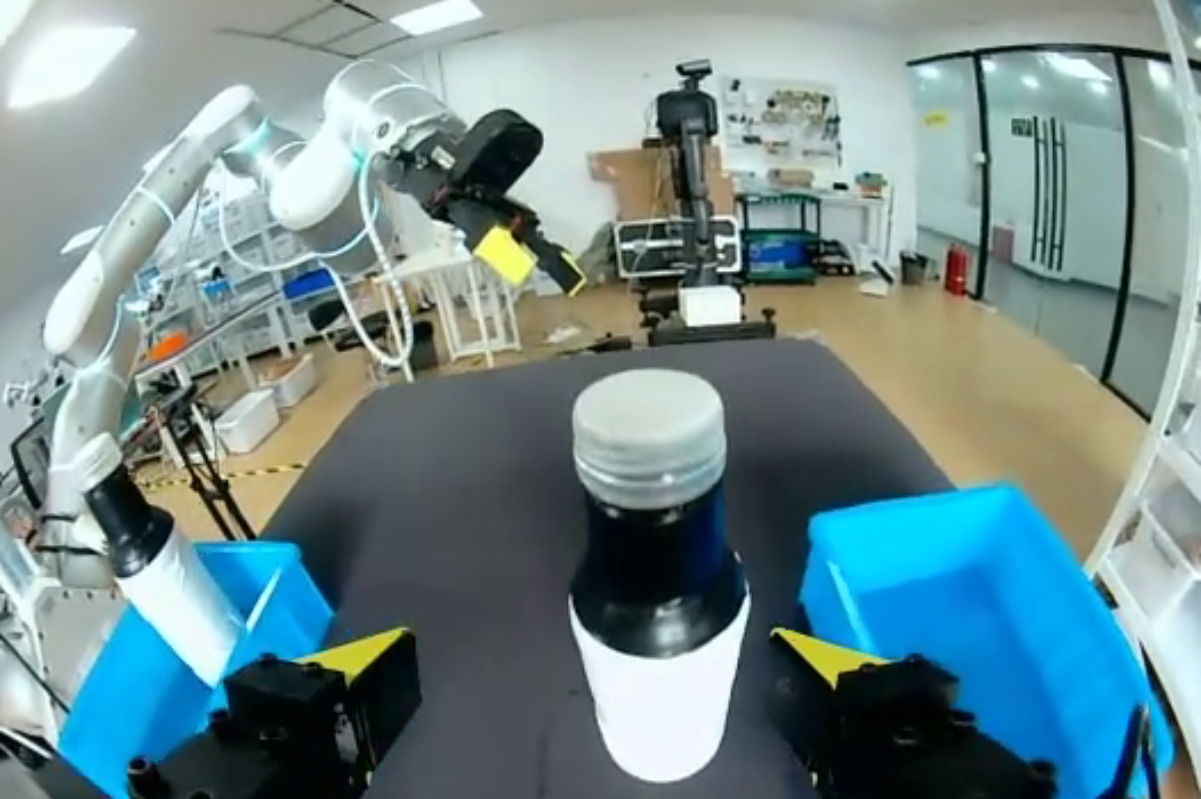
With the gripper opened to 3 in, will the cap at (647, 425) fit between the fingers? Yes.
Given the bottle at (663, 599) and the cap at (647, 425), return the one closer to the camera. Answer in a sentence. Of the two, the bottle at (663, 599) and the cap at (647, 425), the one nearest the camera is the cap.
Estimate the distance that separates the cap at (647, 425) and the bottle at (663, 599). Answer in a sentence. The distance separating the cap at (647, 425) and the bottle at (663, 599) is roughly 5.2 cm.
